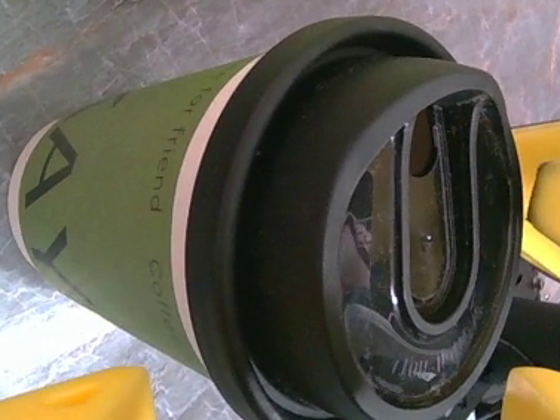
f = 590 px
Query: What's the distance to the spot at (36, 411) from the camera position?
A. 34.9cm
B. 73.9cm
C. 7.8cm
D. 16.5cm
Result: C. 7.8cm
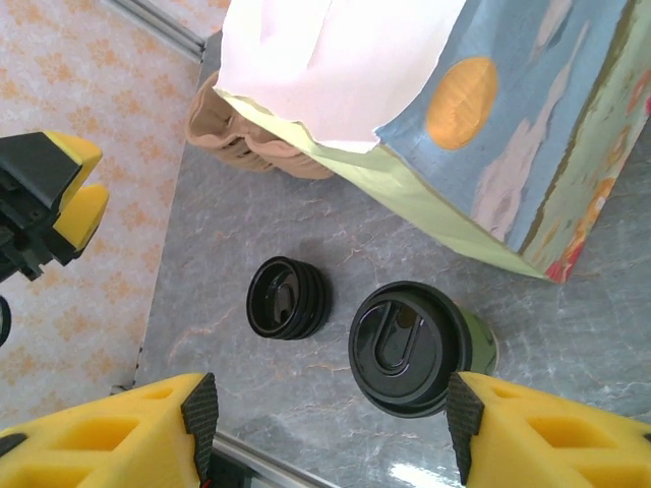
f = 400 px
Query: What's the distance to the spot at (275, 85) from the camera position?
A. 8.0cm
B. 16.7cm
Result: B. 16.7cm
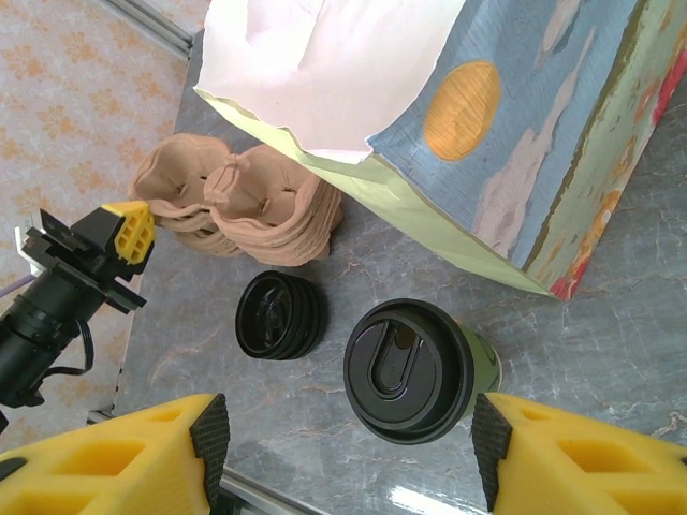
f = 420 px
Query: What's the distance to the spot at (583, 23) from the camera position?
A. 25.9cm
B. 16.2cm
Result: B. 16.2cm
